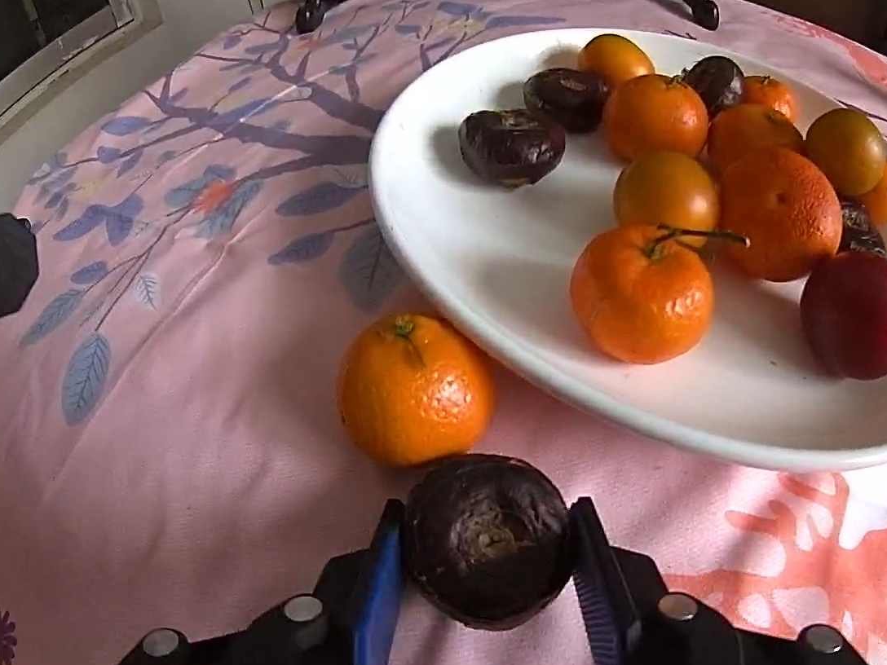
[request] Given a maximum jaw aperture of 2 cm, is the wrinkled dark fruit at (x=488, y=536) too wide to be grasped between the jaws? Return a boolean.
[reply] true
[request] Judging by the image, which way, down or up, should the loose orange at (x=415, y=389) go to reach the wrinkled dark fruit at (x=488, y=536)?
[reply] down
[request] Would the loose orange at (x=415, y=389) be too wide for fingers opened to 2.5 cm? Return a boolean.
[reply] true
